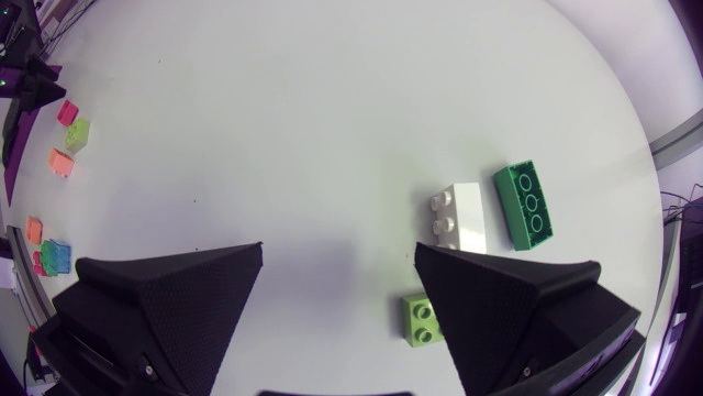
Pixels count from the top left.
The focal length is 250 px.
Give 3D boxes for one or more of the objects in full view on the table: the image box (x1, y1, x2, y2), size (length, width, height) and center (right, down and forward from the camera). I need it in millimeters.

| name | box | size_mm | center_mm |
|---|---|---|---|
| teal toy brick | [493, 161, 554, 251] | [64, 41, 24] | [132, 8, 161] |

